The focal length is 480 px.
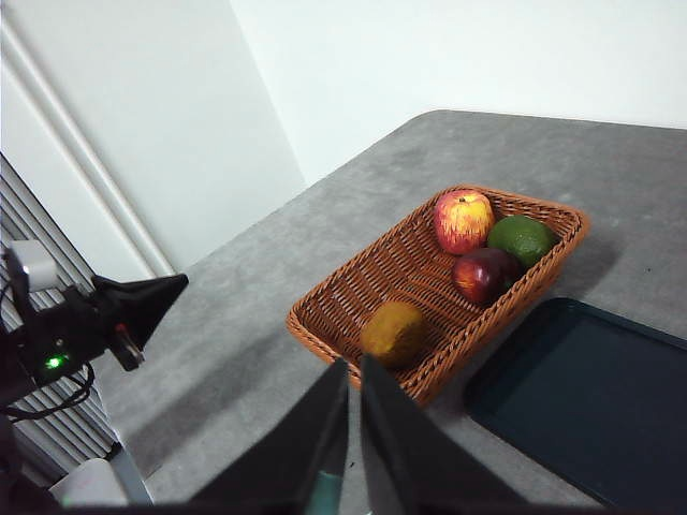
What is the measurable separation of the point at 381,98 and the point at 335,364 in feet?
3.49

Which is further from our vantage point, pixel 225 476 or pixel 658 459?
pixel 658 459

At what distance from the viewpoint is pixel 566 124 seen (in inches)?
30.55

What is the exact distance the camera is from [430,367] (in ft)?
1.31

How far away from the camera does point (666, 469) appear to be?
33.8cm

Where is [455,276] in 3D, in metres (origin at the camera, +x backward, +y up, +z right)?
(-0.495, -0.021, 0.106)

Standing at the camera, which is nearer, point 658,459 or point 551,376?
point 658,459

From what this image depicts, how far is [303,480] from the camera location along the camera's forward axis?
0.07m

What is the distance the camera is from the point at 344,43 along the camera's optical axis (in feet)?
3.56

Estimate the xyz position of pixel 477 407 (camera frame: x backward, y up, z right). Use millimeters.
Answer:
(-424, -132, 109)

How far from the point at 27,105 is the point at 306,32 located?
680 millimetres

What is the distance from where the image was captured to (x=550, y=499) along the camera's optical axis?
1.148 feet

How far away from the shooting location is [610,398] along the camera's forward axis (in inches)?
15.47

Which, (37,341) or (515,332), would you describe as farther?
(515,332)

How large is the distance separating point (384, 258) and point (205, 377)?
25.3 cm

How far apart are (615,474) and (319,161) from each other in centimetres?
126.2

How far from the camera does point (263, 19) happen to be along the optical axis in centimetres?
127.3

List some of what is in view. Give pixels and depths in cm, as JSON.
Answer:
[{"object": "wicker basket", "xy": [354, 280], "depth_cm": 55.4}, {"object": "golden oval fruit", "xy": [393, 334], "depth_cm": 46.3}]
